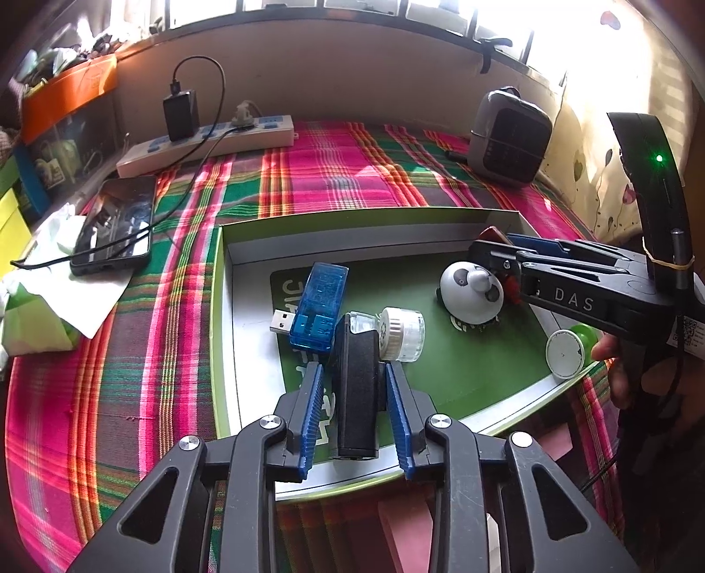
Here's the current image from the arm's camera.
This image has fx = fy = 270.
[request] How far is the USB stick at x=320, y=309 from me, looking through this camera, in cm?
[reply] Roughly 14 centimetres.
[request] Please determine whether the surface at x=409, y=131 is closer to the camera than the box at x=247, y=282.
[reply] No
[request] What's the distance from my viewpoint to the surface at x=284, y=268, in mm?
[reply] Somewhere near 173 millimetres.
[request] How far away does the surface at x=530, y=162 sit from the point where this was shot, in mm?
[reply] Roughly 282 millimetres from the viewpoint.
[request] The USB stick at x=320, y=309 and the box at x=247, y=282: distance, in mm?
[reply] I get 57 millimetres.
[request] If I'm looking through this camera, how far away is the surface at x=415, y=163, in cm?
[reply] I'd say 31 centimetres.
